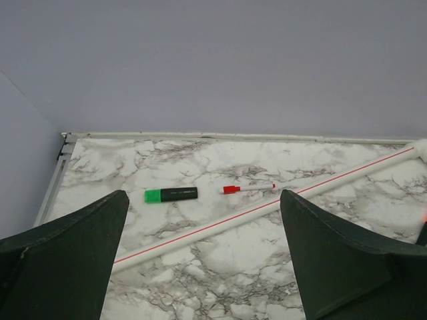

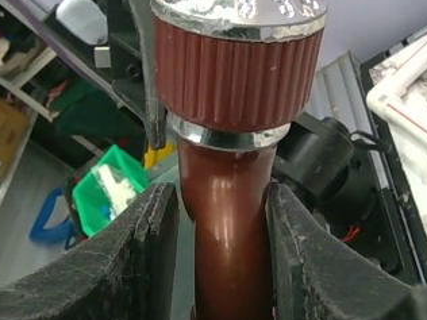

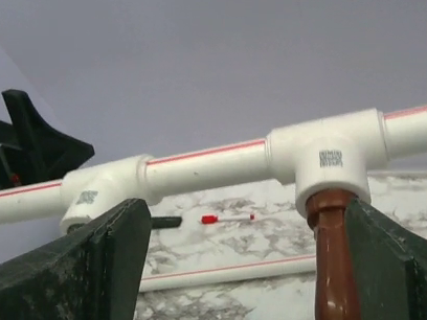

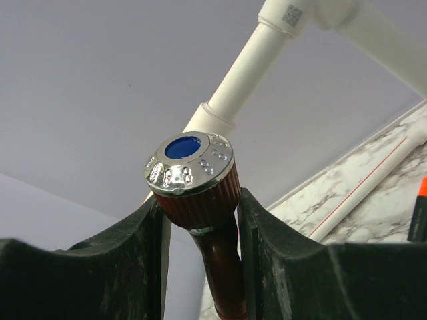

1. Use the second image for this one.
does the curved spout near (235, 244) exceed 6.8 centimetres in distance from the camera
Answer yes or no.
yes
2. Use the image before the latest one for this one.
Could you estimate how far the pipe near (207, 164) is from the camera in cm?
24.3
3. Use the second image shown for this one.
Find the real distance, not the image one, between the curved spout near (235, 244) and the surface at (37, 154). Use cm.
324.9
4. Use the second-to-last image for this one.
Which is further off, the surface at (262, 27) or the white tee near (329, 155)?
surface at (262, 27)
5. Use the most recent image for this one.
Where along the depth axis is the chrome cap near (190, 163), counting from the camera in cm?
10.4
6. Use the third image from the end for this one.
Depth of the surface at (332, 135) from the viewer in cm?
52.2
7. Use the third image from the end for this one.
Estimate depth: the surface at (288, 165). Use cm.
51.8
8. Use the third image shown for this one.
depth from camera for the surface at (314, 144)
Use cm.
20.8
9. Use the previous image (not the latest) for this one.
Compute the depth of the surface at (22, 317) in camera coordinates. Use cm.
7.6
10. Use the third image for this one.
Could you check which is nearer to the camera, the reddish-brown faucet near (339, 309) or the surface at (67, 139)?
reddish-brown faucet near (339, 309)
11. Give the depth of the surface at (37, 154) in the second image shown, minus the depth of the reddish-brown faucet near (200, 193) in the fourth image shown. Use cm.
309.4
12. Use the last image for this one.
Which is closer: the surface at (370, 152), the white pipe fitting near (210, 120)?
white pipe fitting near (210, 120)
